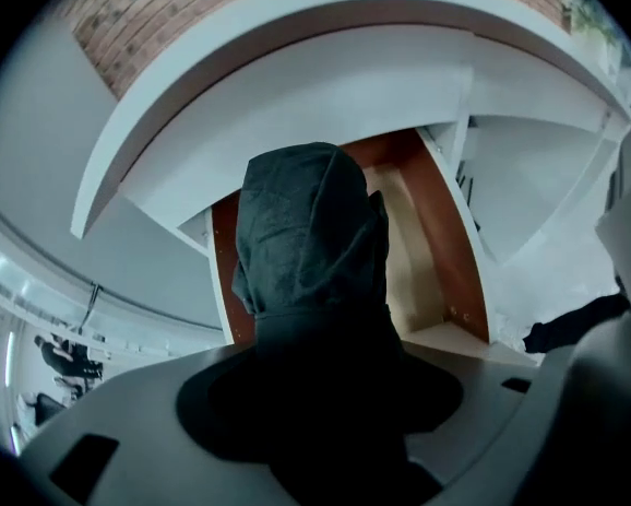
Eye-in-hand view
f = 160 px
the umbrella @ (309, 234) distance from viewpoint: 0.090 metres
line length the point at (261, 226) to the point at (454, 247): 0.198 metres
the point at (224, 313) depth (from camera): 0.178 metres
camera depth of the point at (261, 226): 0.098 metres
